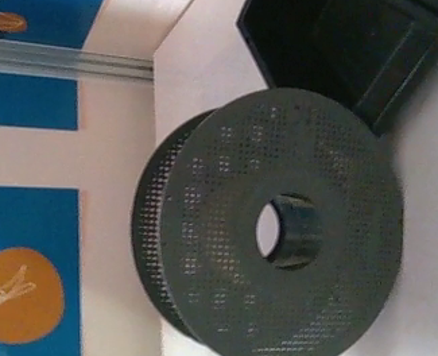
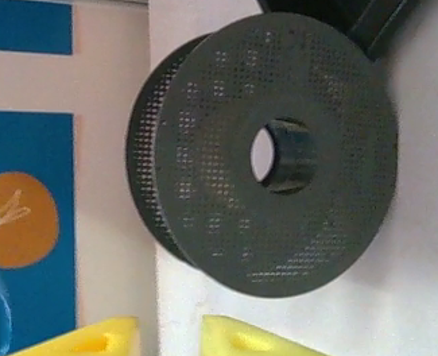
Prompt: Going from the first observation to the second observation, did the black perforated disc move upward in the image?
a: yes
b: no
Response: a

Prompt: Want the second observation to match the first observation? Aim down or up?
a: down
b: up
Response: b

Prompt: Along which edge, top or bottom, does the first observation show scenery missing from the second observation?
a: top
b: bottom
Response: a

